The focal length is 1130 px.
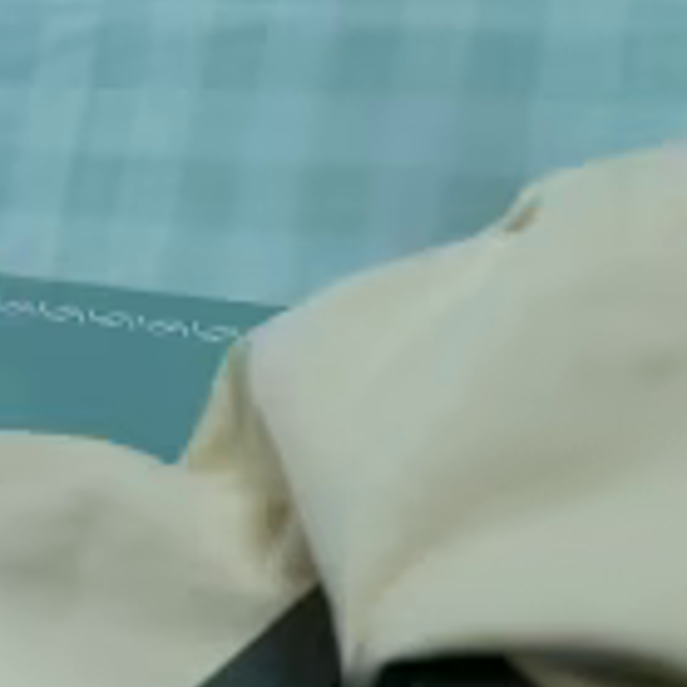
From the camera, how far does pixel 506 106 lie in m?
0.59

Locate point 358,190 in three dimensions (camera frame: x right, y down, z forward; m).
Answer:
(0.008, -0.082, 0.609)

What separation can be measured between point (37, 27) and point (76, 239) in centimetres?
14.2

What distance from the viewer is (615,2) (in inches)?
22.58

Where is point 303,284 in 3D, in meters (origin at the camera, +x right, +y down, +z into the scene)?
(-0.021, -0.032, 0.611)

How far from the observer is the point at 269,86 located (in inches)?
25.16

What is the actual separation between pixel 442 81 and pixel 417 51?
2.3cm

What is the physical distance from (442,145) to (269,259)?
0.11 m

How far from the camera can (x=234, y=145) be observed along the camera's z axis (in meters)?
0.64

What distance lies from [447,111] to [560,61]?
62 millimetres

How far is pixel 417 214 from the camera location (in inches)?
23.35

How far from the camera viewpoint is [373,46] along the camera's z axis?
62.0 centimetres

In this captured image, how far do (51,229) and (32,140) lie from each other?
60mm

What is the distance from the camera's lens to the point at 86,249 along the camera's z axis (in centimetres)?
66.8

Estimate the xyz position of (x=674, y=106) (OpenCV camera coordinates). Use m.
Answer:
(0.161, -0.115, 0.553)

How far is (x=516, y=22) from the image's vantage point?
592 millimetres

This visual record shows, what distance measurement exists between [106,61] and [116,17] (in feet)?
0.09

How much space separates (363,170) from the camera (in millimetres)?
610
